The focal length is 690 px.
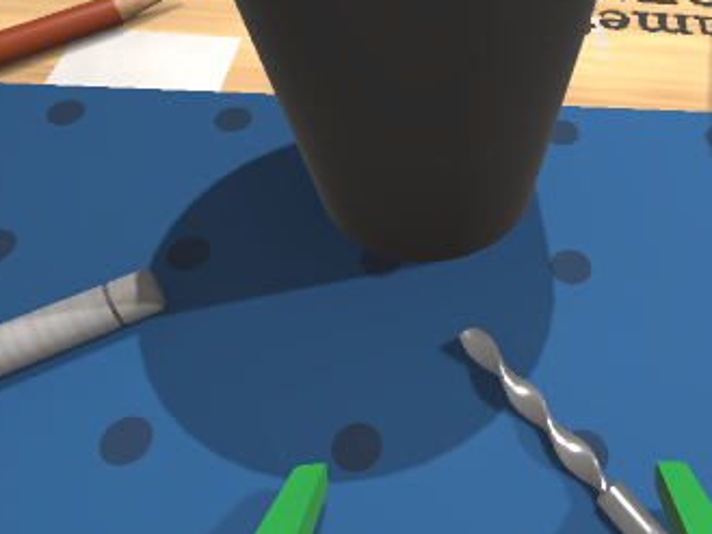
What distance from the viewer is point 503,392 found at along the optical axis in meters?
0.135

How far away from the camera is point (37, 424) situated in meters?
0.144

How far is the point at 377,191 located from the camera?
133 millimetres

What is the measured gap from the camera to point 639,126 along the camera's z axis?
17.1cm

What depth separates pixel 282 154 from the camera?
0.585ft

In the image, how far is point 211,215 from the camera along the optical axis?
0.169 metres

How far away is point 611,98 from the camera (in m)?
0.180

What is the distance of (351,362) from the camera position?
143 millimetres
